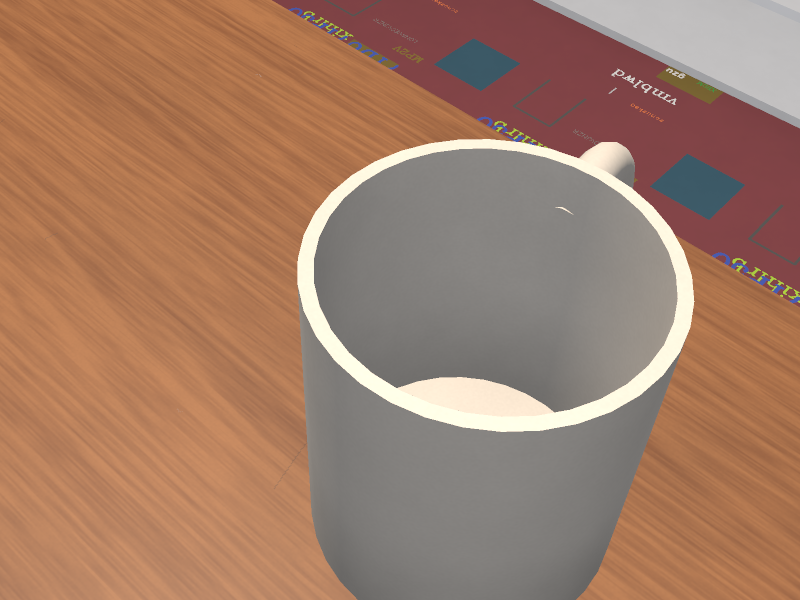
- viewer distance to the mug @ (483, 331): 26.3 centimeters
- distance from camera to the spot at (119, 386): 27.7 centimeters
- closest between the spot at (367, 149) and the spot at (513, 345): The spot at (513, 345)
- far object the spot at (351, 194) vs the spot at (318, 530): The spot at (318, 530)
- camera depth of the spot at (553, 188): 22.2 centimeters
